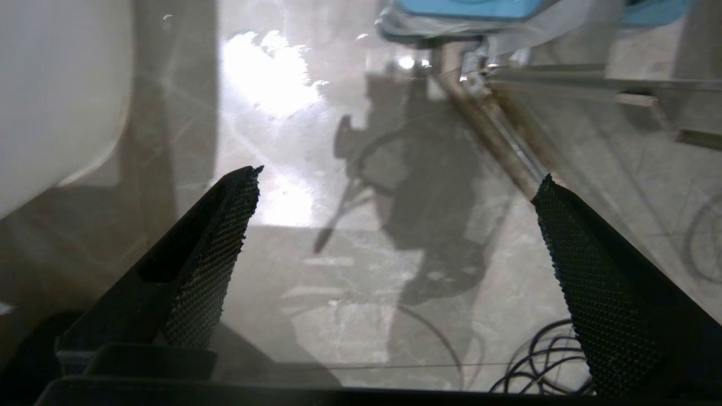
How far from the camera would you say the surface at [306, 26] is?
=> Around 38.7 cm.
What's the range from the camera to the surface at [135, 160]?
=> Around 41.8 cm.
Depth to the surface at [468, 122], please.
=> Around 43.7 cm.
